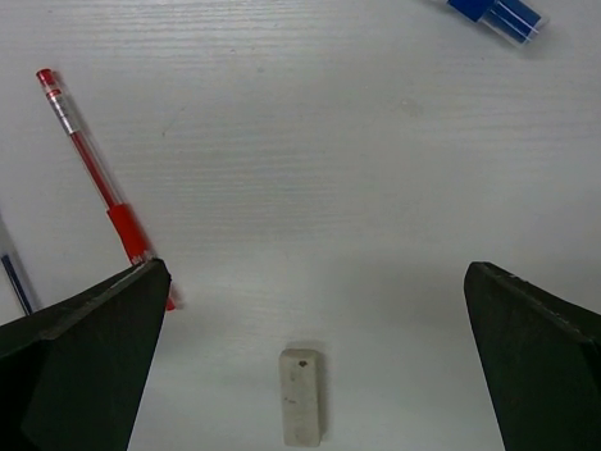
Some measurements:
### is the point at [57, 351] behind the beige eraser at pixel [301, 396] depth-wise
nope

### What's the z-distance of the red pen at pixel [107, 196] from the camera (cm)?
about 28.1 cm

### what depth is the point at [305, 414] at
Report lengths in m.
about 0.280 m

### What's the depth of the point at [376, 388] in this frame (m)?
about 0.279 m

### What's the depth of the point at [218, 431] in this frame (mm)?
about 305 mm

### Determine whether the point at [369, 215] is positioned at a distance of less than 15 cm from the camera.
nope

